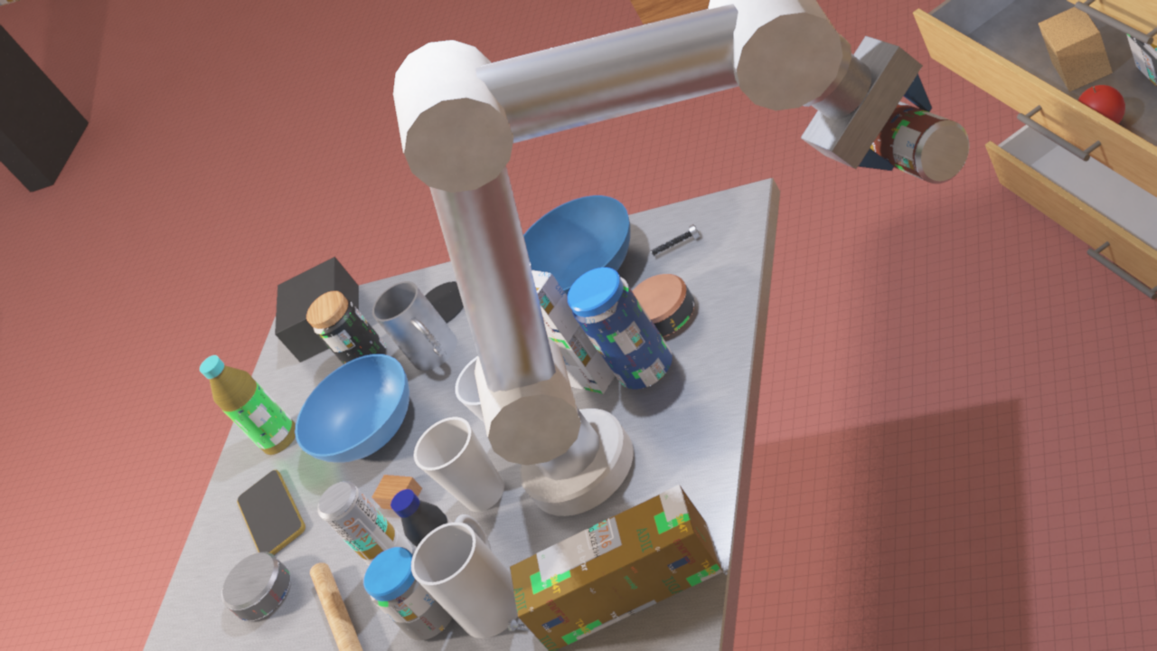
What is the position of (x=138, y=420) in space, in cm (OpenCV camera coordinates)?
(-103.0, 22.3, 352.0)

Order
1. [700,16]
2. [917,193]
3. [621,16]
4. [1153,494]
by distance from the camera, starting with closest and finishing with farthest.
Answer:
[700,16], [1153,494], [917,193], [621,16]

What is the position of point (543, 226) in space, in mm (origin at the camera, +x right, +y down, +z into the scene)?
(-48, -136, 2071)

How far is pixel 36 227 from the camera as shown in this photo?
4.498 metres

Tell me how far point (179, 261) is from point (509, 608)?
2521 mm

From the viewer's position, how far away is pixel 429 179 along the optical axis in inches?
56.36

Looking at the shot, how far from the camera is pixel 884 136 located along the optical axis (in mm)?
1558

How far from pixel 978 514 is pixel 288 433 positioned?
1.026 meters

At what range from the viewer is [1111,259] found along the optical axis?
2451 mm

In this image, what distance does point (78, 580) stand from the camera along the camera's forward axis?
10.533 feet

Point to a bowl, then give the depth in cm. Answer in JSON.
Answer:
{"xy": [579, 239], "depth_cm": 207.0}

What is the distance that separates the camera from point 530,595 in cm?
158.6

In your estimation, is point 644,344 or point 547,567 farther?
point 644,344

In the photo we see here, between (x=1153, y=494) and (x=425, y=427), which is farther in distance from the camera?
(x=1153, y=494)

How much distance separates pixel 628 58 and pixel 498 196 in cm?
19.0

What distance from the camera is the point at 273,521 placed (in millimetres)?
1980

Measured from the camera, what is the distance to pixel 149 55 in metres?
4.981

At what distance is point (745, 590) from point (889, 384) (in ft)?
1.426
